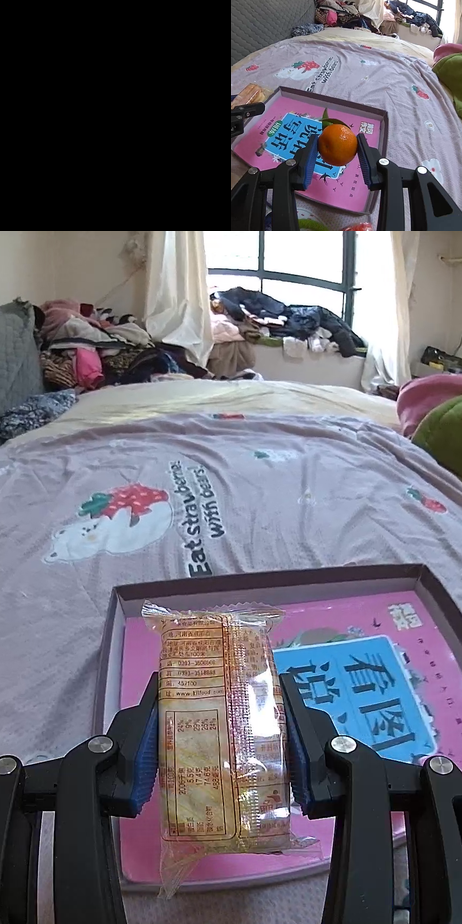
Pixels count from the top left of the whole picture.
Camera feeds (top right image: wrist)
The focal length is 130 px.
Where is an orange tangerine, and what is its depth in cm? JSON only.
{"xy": [338, 144], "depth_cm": 10.0}
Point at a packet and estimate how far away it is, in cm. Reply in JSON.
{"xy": [249, 94], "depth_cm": 16.1}
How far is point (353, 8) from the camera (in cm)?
156.7
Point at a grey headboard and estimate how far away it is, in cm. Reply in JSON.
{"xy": [243, 19], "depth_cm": 55.9}
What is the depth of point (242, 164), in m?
0.19
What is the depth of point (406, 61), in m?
0.60
